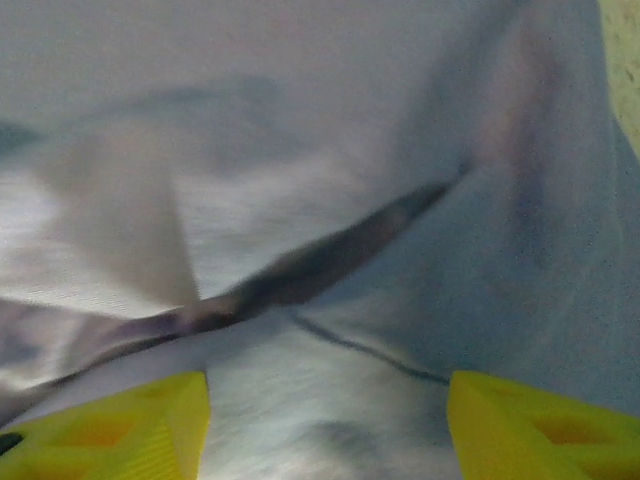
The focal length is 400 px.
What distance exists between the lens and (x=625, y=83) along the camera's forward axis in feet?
0.50

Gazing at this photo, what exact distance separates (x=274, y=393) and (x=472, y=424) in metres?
0.06

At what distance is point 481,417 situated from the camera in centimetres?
7.5

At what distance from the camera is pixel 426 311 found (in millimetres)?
127

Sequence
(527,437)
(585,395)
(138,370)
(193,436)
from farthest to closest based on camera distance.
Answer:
(585,395) > (138,370) > (193,436) > (527,437)

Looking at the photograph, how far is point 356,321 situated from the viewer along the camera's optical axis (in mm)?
122

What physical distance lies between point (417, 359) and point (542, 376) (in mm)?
45

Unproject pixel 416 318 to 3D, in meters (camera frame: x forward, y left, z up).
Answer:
(0.126, -0.031, -0.025)

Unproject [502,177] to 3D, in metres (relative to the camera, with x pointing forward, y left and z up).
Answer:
(0.137, -0.063, 0.022)

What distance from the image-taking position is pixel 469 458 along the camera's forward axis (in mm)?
82

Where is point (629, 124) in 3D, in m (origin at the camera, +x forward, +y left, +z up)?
(0.150, -0.117, 0.044)

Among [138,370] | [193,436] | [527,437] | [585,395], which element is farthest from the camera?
[585,395]

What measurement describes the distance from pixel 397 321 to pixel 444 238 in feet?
0.10

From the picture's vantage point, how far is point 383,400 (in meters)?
0.13

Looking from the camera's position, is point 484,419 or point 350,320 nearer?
point 484,419

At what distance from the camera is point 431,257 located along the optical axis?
0.13 m

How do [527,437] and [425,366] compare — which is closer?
[527,437]

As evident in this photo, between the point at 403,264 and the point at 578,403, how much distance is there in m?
0.06

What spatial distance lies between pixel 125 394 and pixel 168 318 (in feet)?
0.14

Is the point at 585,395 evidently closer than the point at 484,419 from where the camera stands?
No

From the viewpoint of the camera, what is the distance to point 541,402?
7.3 cm

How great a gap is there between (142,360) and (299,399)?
0.156 ft

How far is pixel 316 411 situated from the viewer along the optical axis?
12.3 cm
